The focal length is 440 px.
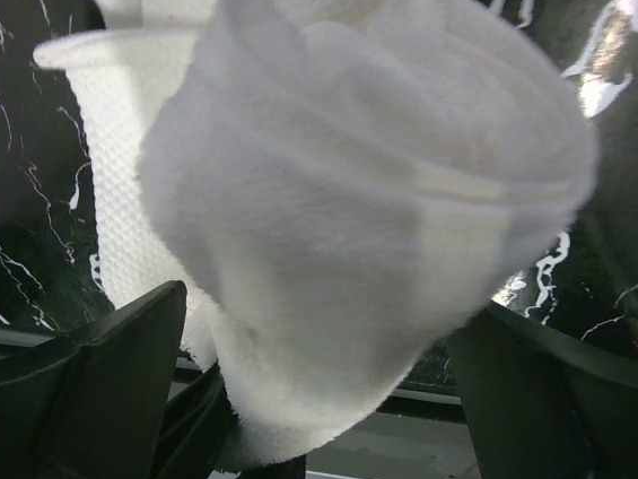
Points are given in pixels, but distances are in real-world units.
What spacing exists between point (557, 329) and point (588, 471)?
0.189 m

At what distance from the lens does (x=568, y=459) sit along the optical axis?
0.076m

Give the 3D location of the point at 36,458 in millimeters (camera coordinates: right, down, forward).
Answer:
(-45, 35, 70)

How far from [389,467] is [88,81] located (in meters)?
0.360

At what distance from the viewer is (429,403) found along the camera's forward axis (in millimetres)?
311

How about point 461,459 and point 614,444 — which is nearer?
point 614,444

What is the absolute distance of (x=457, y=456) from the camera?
34.8 centimetres

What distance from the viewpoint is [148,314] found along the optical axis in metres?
0.116

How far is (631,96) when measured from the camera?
153 mm

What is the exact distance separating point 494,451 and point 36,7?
20.7 cm

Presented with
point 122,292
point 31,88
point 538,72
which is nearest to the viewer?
point 538,72

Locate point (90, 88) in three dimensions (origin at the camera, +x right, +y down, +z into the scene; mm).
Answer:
(-88, -58, 168)

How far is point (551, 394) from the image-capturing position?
0.264 ft

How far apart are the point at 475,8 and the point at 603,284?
0.149 metres

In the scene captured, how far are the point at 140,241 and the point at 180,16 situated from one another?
9.6 centimetres

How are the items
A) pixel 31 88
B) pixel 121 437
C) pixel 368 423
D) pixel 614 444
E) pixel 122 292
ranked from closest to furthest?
1. pixel 614 444
2. pixel 121 437
3. pixel 31 88
4. pixel 122 292
5. pixel 368 423

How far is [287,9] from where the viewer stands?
0.140 meters

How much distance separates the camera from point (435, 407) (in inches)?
12.34

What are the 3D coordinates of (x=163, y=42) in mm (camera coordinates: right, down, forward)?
(-54, -69, 152)

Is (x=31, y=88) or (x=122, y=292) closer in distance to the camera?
(x=31, y=88)

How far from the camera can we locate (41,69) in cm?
17.6

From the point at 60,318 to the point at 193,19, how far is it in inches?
9.28

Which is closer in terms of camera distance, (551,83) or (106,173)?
(551,83)
